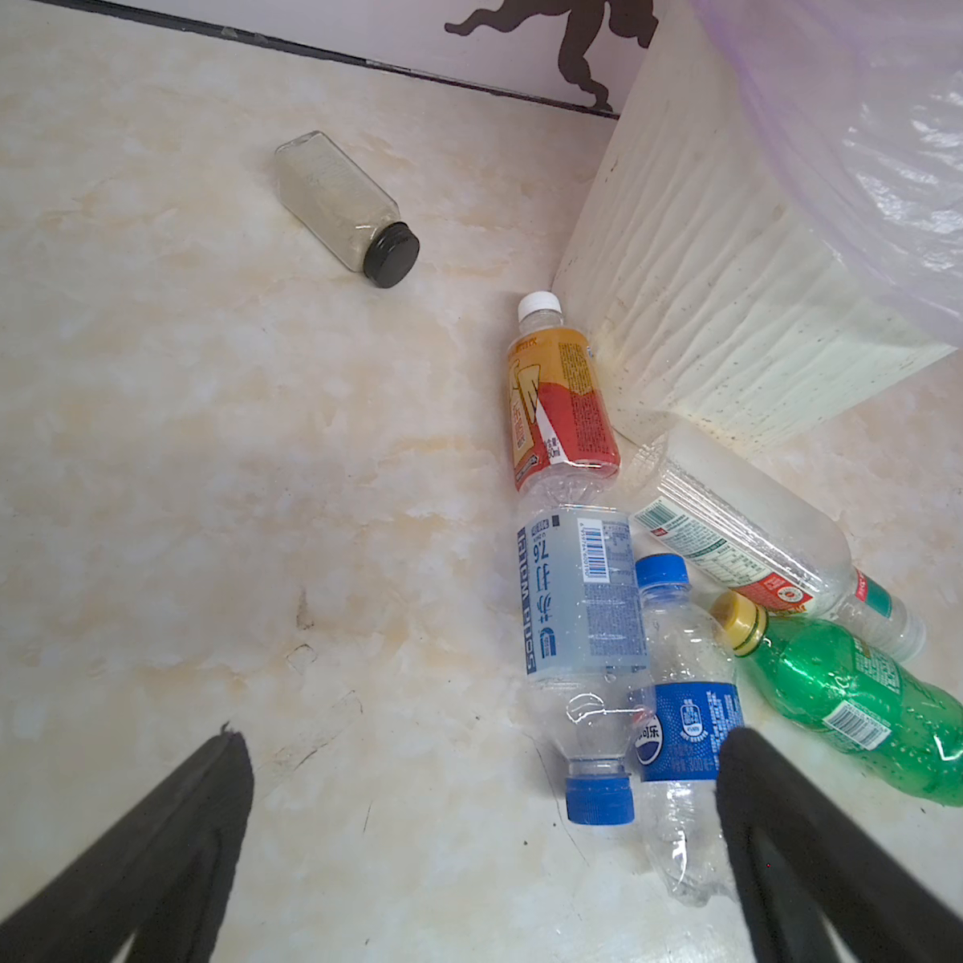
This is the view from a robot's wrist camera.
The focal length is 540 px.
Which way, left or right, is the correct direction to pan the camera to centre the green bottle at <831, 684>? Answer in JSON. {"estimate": "right"}
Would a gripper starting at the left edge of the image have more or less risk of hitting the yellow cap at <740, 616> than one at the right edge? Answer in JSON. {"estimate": "less"}
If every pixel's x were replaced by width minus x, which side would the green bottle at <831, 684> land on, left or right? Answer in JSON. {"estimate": "left"}
